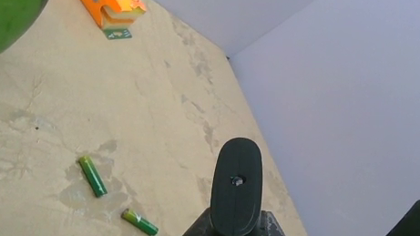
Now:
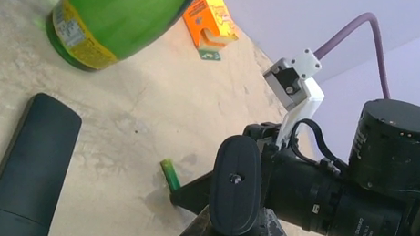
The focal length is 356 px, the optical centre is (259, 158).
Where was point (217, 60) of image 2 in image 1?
[128, 38]
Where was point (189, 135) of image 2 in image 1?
[104, 121]
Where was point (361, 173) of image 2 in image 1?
moved
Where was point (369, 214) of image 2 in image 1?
moved
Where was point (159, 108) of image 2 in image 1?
[63, 99]
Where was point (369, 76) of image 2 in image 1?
[296, 31]
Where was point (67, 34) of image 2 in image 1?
out of view
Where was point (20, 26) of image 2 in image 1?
out of view
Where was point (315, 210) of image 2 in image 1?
moved
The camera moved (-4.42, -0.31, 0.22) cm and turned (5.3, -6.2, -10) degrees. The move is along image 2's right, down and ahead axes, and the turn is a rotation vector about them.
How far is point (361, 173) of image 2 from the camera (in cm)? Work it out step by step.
Same point in image 1: it moved, so can't triangulate
Depth: about 25.8 cm
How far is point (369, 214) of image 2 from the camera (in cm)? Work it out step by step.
Same point in image 1: it moved, so can't triangulate
Depth: about 27.0 cm
